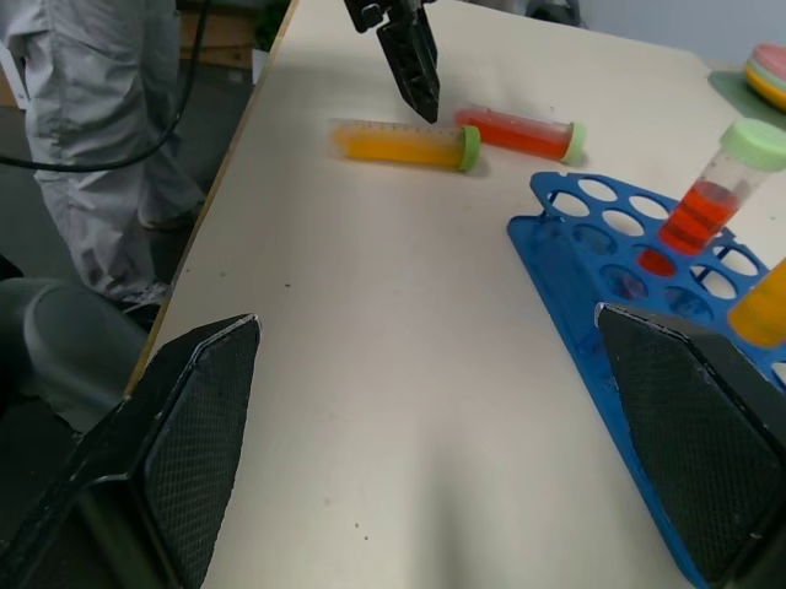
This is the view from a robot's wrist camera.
Q: Tell me the coordinates of the yellow tube in the camera's frame of reference, where the axes are x right, y down, z forward, in millimeters.
A: (-18, -111, 354)
